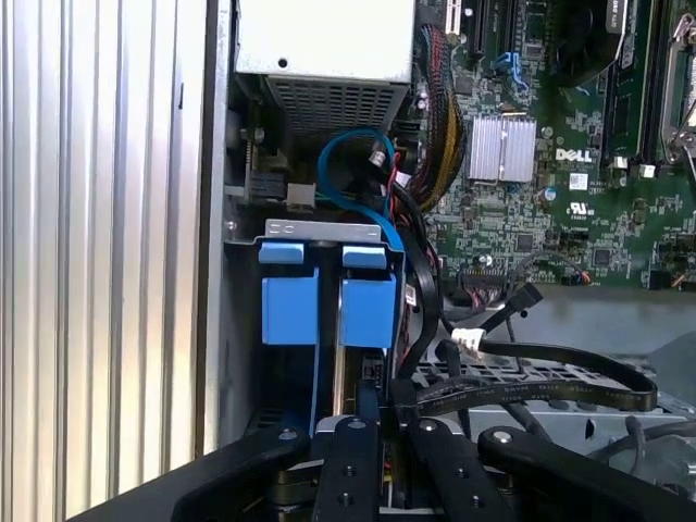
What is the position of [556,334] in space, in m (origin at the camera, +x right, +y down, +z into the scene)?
(0.157, 0.052, 0.324)

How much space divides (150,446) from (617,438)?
1.020 feet

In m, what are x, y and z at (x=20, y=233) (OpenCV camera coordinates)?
(-0.239, -0.024, 0.309)

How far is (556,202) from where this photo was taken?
0.303m

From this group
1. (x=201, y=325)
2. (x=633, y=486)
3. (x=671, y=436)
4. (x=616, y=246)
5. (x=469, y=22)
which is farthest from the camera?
(x=616, y=246)

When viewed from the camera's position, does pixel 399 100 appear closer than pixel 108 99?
Yes

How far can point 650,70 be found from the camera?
0.920 feet

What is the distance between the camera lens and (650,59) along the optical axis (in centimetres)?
28.2

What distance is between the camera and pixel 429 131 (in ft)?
0.748

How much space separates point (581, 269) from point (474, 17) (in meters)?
0.189

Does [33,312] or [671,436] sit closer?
[671,436]

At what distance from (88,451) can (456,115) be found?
1.141 ft

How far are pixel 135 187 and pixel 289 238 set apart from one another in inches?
7.90

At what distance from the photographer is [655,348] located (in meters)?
0.327

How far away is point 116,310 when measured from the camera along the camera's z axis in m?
0.315

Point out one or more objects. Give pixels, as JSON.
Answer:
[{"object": "flat black disk wire", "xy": [544, 383]}]

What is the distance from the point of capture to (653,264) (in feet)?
1.020

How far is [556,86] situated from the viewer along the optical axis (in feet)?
0.971
